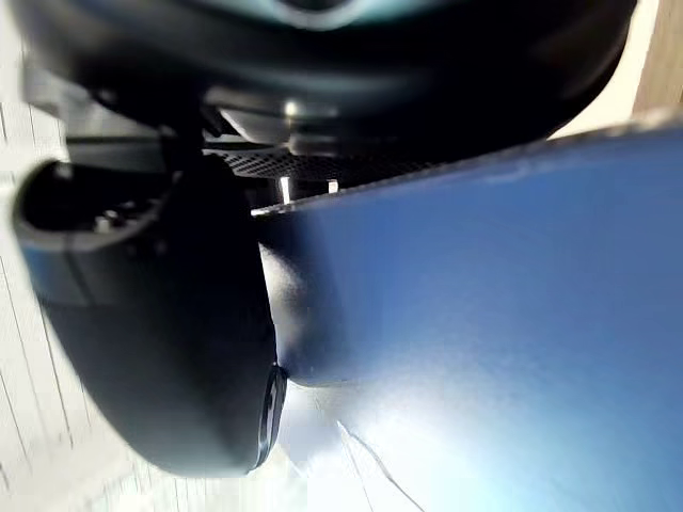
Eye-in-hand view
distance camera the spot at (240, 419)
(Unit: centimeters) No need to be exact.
7 cm
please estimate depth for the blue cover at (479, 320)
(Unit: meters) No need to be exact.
0.04 m
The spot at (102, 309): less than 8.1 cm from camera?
Yes
